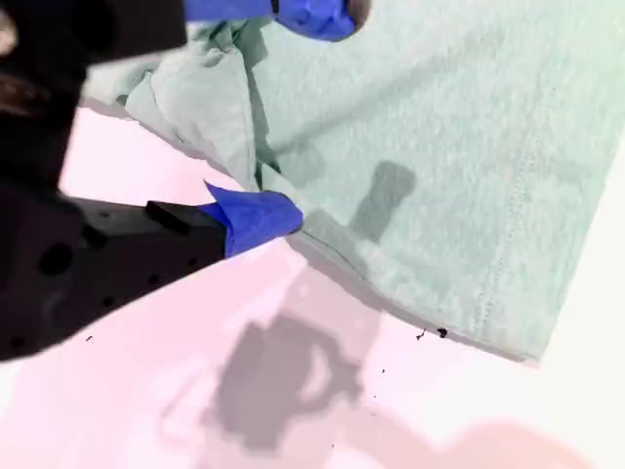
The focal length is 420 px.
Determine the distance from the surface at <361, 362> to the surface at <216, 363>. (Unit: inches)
2.3 inches.
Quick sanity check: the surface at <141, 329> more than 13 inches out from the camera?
No.
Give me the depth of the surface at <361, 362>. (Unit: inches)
5.2 inches.
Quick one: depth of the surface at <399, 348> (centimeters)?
12.7 centimeters.
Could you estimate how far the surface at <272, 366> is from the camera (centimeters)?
14.5 centimeters.
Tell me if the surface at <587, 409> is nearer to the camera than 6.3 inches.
Yes.
